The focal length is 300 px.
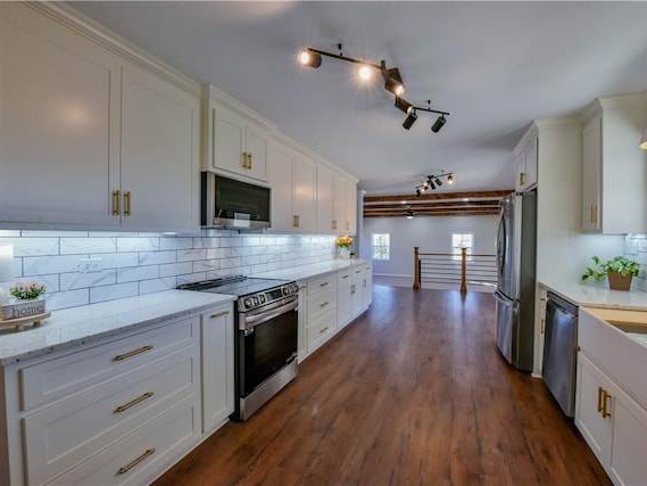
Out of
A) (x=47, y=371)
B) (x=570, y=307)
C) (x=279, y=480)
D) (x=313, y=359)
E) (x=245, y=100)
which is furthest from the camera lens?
(x=313, y=359)

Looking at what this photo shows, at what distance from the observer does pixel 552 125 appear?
2.79 metres

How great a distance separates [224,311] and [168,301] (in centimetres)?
36

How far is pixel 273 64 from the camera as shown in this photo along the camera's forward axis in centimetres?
202

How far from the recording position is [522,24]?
154cm

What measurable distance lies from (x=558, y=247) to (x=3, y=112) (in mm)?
3991

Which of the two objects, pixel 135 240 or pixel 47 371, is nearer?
pixel 47 371

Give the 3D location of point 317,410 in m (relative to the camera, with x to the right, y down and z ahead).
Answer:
(-0.04, 1.32, 2.38)

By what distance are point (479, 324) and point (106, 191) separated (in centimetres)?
486

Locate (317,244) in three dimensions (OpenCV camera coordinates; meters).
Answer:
(-0.08, 0.02, 5.02)

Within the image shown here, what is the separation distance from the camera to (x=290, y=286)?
2.79m

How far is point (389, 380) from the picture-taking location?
2849mm

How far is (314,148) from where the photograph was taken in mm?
3904

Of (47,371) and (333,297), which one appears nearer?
(47,371)

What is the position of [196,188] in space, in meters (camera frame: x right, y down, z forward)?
(-0.97, -0.42, 2.37)

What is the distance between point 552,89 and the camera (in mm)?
2206

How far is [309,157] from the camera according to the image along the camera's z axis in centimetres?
403

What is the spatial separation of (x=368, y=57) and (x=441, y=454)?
254 centimetres

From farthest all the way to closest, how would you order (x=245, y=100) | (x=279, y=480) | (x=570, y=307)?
(x=245, y=100), (x=570, y=307), (x=279, y=480)

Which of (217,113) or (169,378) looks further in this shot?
(217,113)

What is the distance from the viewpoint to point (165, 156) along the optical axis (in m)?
2.13

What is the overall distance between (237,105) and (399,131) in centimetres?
166

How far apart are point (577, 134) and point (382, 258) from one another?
29.8 feet
